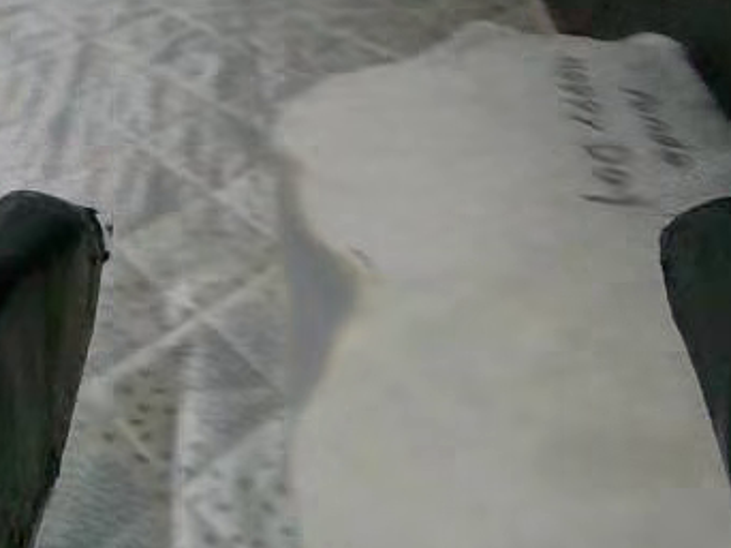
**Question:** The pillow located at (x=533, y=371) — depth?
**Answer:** Approx. 0.390 meters.

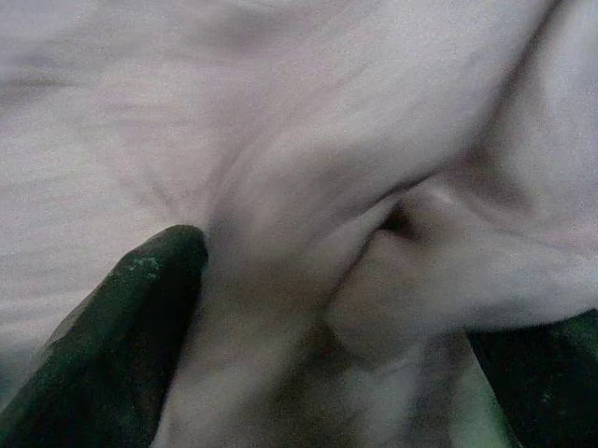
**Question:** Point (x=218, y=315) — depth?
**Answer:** Approx. 0.086 meters.

